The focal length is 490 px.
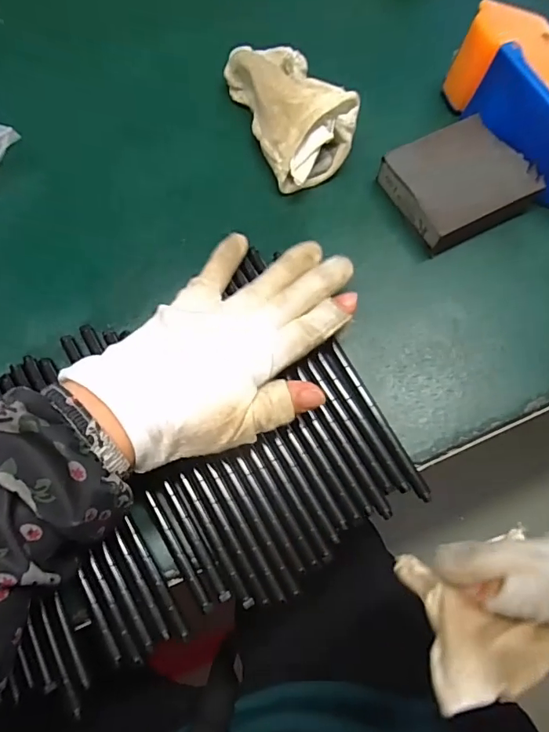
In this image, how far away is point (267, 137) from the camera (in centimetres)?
32.9

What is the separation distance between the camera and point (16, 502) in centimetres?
19.0

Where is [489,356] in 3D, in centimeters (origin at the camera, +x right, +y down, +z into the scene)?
(13.4, -0.6, 30.6)

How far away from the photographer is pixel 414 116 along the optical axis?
36.1 centimetres

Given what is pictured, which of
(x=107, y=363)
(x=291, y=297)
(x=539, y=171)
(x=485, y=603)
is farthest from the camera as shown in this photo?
(x=539, y=171)

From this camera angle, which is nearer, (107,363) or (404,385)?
(107,363)

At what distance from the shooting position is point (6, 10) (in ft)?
1.30

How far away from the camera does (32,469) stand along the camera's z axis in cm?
19.6

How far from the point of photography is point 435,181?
0.32 metres

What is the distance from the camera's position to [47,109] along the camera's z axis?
33.9 centimetres

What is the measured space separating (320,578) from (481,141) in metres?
0.38

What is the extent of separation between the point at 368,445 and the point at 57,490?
16.3 centimetres

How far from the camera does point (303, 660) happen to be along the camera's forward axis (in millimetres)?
436

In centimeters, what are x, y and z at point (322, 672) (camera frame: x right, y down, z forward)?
(4.2, 26.8, 42.9)

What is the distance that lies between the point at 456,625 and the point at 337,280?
0.18 metres

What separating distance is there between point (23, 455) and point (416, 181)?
0.898ft

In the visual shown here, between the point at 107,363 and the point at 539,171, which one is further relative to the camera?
the point at 539,171

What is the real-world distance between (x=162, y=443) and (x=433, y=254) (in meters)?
0.21

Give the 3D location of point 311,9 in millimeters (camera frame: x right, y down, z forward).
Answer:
(33, -313, 430)

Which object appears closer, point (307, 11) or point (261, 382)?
point (261, 382)

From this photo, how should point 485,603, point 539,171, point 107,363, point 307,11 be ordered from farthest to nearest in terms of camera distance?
1. point 307,11
2. point 539,171
3. point 107,363
4. point 485,603

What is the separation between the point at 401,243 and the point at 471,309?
0.207 feet

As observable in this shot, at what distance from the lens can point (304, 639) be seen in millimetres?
443
